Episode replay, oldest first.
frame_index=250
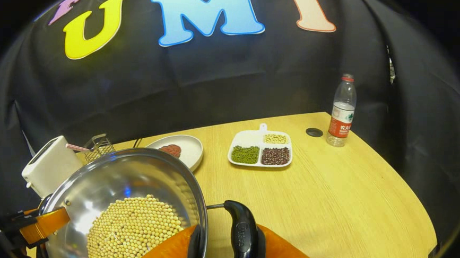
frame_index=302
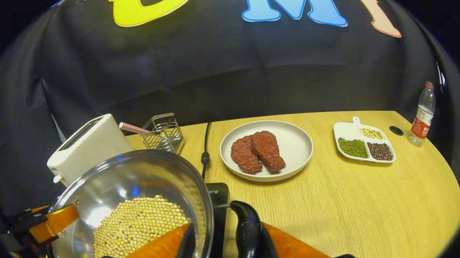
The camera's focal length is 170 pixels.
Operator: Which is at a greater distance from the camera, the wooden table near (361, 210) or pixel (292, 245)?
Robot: the wooden table near (361, 210)
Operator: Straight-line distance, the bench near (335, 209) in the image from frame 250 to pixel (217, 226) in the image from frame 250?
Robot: about 0.229 m
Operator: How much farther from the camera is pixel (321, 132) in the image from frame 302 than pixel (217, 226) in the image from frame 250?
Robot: 0.174 m
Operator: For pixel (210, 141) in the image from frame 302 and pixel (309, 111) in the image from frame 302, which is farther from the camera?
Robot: pixel (309, 111) in the image from frame 302
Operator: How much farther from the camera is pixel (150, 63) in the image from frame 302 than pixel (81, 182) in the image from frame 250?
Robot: 0.305 m
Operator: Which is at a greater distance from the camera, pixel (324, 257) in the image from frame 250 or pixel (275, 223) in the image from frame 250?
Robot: pixel (275, 223) in the image from frame 250
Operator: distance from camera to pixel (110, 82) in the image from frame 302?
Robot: about 0.517 m
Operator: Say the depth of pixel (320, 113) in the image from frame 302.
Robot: about 0.527 m
